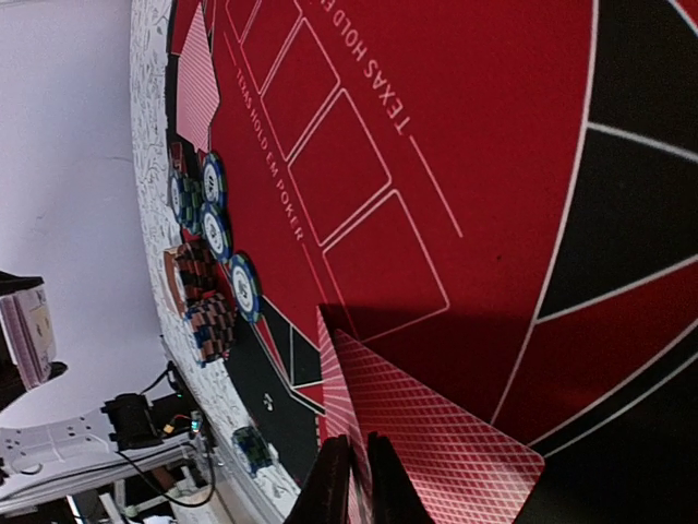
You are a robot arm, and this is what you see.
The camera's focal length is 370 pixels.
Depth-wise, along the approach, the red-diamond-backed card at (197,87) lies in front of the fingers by 18.0 cm.
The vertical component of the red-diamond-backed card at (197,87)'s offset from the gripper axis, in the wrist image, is 9.9 cm up.
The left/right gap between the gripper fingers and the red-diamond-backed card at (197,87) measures 10.2 cm left.
